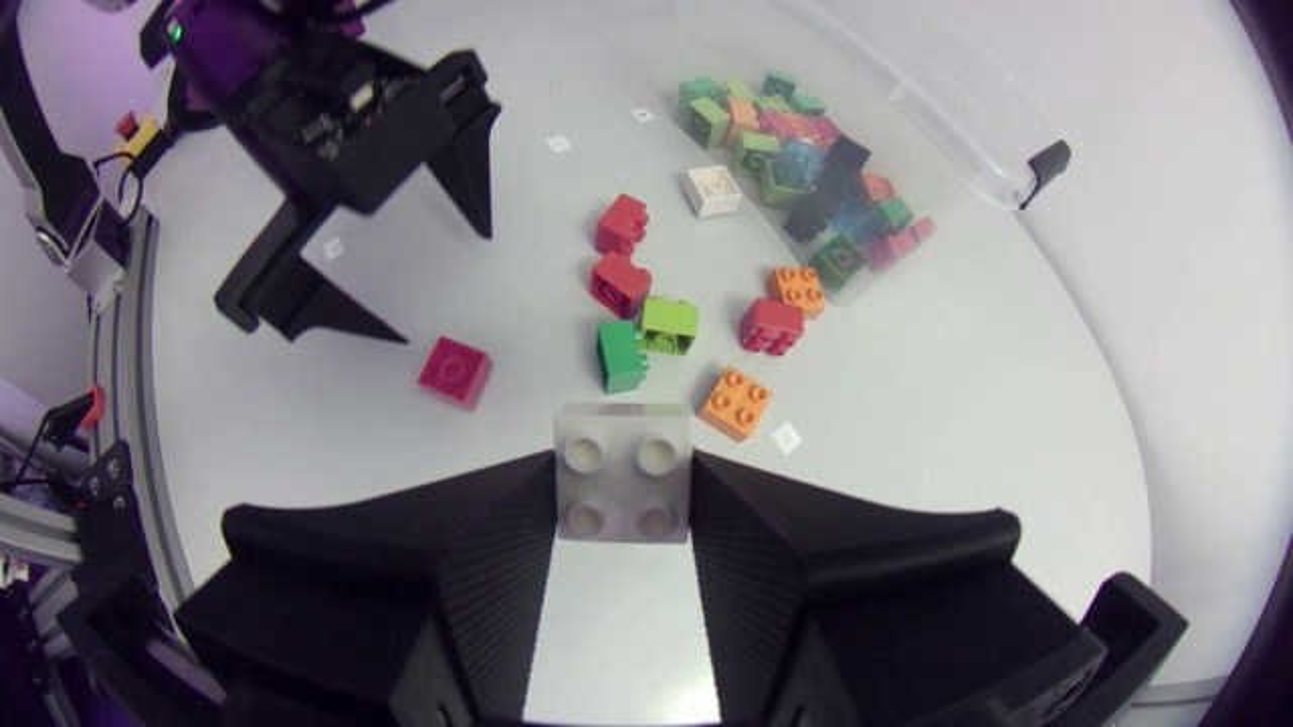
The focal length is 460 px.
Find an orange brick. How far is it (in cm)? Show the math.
Pixel: (734, 406)
Edges: (719, 430), (751, 379)
Apparent span = √((751 − 719)² + (430 − 379)²) = 60 px
Actual span ≈ 3.5 cm
Depth = focal length × actual span / apparent span = 460 × 3.5 / 60 = 26.8 cm
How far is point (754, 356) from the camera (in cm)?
28.8
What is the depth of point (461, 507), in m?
0.06
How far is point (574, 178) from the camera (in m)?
0.34
